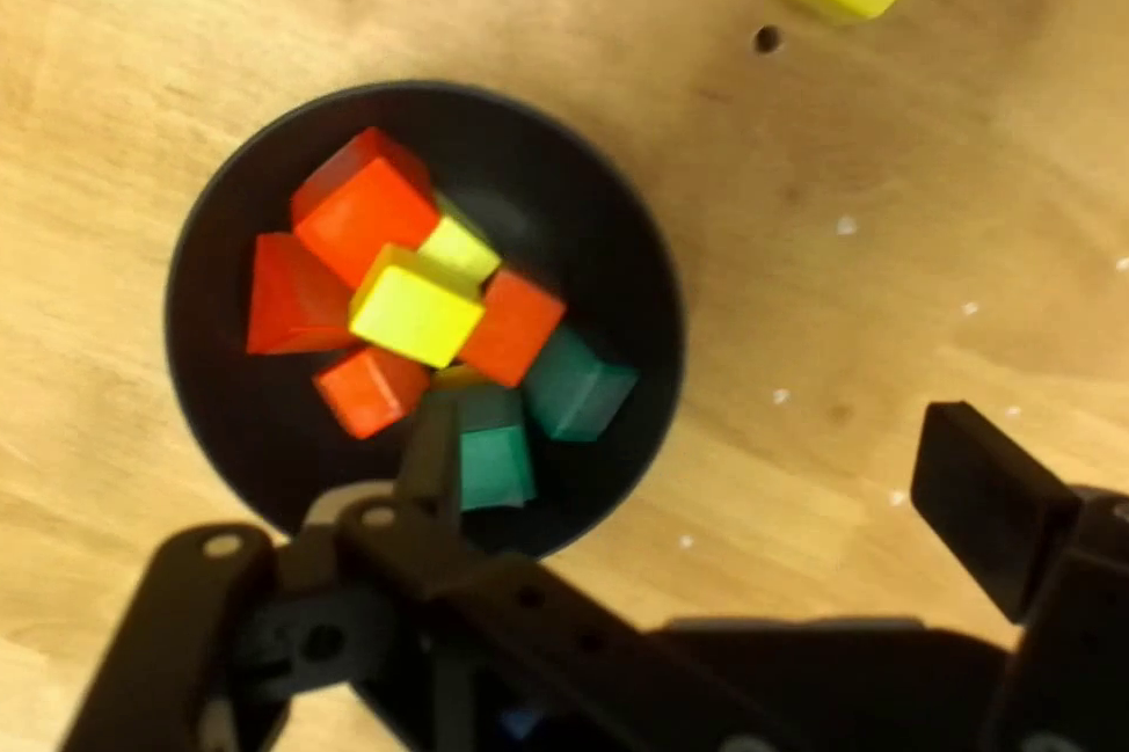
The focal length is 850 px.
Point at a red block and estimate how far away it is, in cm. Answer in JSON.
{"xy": [373, 385], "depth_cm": 31.3}
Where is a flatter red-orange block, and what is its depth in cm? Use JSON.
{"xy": [363, 209], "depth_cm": 28.4}
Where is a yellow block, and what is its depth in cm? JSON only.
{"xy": [415, 304], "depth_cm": 28.3}
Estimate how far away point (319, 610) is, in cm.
11.0
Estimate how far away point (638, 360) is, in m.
0.307
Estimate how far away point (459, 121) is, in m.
0.285
